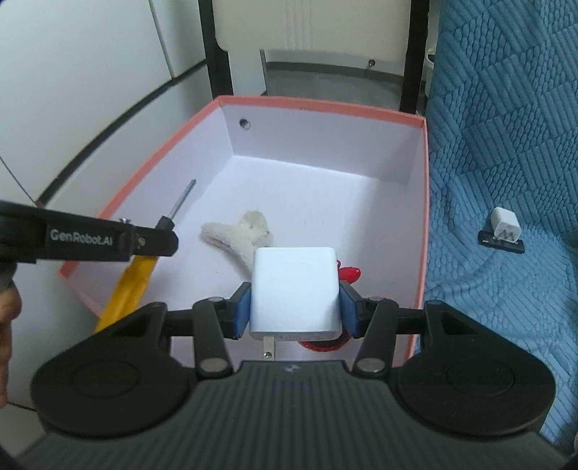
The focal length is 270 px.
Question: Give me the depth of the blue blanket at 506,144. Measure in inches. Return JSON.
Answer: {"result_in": 10.1}

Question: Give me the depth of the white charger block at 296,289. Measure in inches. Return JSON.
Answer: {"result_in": 5.0}

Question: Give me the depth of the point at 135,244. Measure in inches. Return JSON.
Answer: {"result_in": 5.6}

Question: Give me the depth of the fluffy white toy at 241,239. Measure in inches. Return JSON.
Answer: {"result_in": 12.0}

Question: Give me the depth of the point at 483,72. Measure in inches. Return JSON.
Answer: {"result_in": 8.5}

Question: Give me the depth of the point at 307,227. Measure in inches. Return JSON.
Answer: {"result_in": 13.9}

